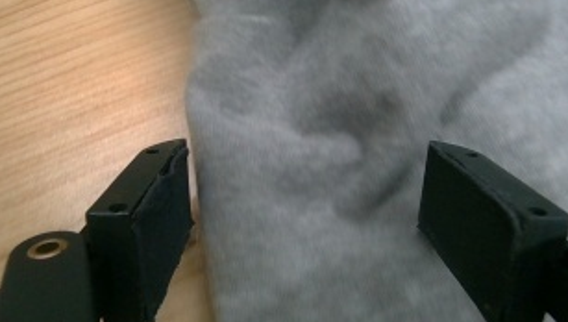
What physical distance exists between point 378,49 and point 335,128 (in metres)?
0.024

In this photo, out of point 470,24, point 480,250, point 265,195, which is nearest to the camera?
point 480,250

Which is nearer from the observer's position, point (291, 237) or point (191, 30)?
point (291, 237)

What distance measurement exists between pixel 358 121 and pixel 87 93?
8.3cm

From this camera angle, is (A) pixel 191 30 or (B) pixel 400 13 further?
(A) pixel 191 30

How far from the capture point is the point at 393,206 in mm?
96

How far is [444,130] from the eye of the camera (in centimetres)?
10.0

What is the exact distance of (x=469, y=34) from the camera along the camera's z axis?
112mm

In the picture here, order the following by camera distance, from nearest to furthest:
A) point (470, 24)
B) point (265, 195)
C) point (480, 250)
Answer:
point (480, 250)
point (265, 195)
point (470, 24)

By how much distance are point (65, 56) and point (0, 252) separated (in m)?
0.063

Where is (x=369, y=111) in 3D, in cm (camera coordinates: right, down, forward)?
(2.1, -1.2, 10.1)

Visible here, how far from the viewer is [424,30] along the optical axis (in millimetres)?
107

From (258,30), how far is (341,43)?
2.4cm

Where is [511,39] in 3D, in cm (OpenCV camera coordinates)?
(6.4, -3.4, 11.5)

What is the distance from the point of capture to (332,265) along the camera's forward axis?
89 millimetres

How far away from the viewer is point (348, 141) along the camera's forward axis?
100mm

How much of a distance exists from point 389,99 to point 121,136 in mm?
77

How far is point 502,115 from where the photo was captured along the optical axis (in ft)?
0.337

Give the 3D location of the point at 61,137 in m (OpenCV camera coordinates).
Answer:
(-0.065, -0.007, 0.115)

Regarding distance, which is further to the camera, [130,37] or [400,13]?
[130,37]

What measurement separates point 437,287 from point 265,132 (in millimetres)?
51

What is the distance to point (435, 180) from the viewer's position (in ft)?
0.283

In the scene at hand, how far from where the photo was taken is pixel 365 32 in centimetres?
10.7
